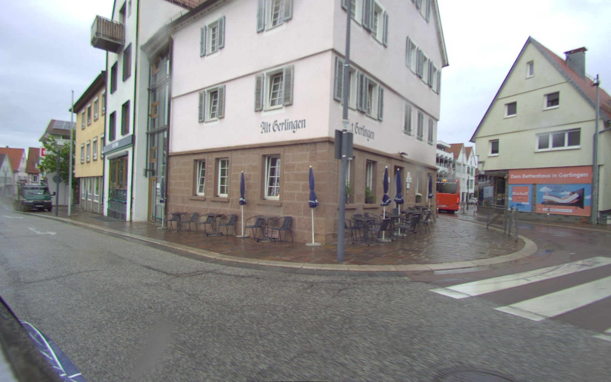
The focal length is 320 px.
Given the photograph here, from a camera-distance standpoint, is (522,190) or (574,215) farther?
(522,190)

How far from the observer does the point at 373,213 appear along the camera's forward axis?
11.0 meters

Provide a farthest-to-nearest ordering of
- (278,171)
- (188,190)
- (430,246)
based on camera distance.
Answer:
(188,190) > (278,171) > (430,246)

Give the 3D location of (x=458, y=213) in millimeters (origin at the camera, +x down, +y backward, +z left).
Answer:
(2078, -28870, -14296)

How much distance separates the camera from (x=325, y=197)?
877 cm

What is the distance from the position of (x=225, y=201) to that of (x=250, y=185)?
138 cm

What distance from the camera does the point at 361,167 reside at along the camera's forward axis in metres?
10.3

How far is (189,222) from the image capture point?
40.6 feet

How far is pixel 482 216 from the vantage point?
2401 centimetres

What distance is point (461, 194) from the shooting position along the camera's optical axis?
2646 centimetres

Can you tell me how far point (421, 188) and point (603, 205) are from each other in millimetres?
11198

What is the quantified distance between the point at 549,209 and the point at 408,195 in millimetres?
12600

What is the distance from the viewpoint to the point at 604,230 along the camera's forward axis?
14421 mm

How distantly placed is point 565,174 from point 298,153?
61.3 ft

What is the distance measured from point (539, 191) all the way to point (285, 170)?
19.1 meters

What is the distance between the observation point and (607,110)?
1803 cm

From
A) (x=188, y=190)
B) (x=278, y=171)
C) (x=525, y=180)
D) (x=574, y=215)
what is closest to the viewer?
(x=278, y=171)

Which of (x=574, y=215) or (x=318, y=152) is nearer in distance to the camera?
(x=318, y=152)

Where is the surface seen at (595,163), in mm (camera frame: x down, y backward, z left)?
(-1422, -17741, -16458)

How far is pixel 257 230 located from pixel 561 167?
19761 mm

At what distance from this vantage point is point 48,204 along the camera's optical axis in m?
27.8

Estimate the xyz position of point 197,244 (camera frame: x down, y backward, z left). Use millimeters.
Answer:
(2106, -12528, 4074)

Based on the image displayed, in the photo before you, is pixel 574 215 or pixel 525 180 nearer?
pixel 574 215
